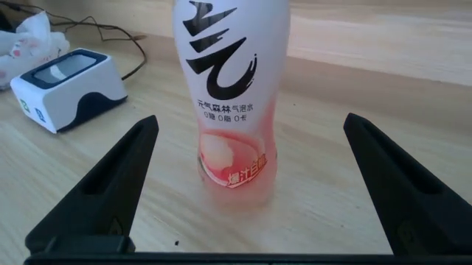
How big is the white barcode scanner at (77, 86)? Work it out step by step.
Actual size ≈ 13.3 cm
Edge pixels: (23, 112), (116, 69)
Size in the image = √((116 − 23)² + (112 − 69)²) = 102 px
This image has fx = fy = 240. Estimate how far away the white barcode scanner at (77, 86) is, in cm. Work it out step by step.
Distance = focal length × actual size ÷ size in the image = 240 × 13.3 ÷ 102 = 31.3 cm
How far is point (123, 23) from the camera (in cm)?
68.3
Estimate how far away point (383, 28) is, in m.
0.327
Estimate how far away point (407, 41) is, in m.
0.320
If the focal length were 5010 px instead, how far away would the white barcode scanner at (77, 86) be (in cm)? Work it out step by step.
Distance = focal length × actual size ÷ size in the image = 5010 × 13.3 ÷ 102 = 653.3 cm
